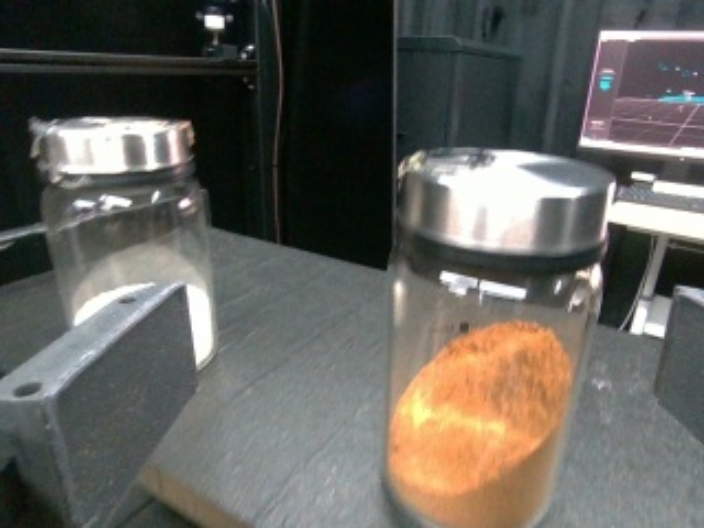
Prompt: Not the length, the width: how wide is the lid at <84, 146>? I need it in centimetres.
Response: 1.9 cm

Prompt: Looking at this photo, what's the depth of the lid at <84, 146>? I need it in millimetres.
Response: 159 mm

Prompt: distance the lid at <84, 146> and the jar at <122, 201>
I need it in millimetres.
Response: 21 mm

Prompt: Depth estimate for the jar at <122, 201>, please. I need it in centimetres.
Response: 16.8 cm

